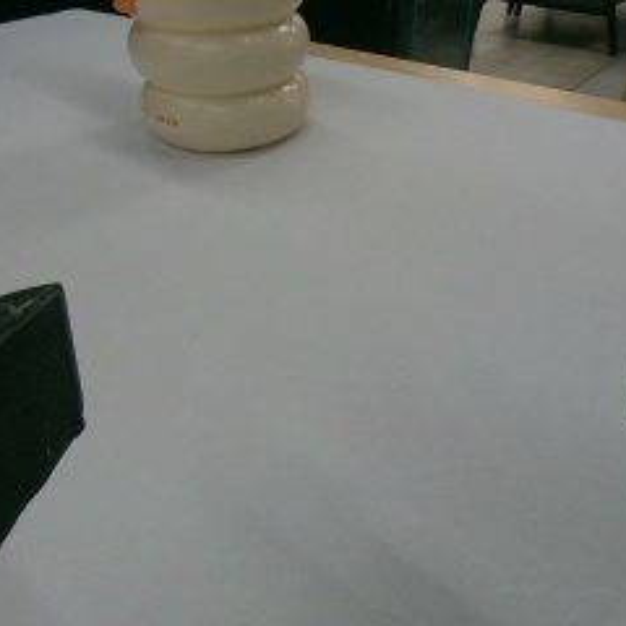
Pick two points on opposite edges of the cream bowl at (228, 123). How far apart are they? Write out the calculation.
True size ≈ 9.2 cm
Edge pixels: (147, 118), (306, 110)
Apparent size = sqrt((306 - 147)^2 + (118 - 110)^2) = 159 px
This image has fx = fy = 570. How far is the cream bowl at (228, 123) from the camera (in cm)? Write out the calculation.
Depth = focal length * true size / apparent size = 570 * 9.2 / 159 = 33.0 cm
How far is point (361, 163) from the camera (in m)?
0.319
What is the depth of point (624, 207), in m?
0.276
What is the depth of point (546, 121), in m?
0.364
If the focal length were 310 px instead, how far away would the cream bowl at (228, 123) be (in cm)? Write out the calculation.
Depth = focal length * true size / apparent size = 310 * 9.2 / 159 = 17.9 cm
